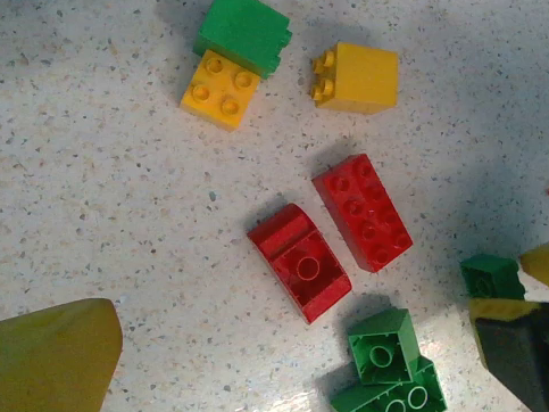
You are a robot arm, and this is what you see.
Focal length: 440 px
Operator: If the green brick near (383,344) and the green lego near (242,29) traded places, would the green brick near (383,344) then be on the right or left of the green lego near (242,29) in the photo?
Robot: left
Operator: Which one, the green lego near (242,29) or the green brick near (383,344), is not the leftmost of the two?
Robot: the green brick
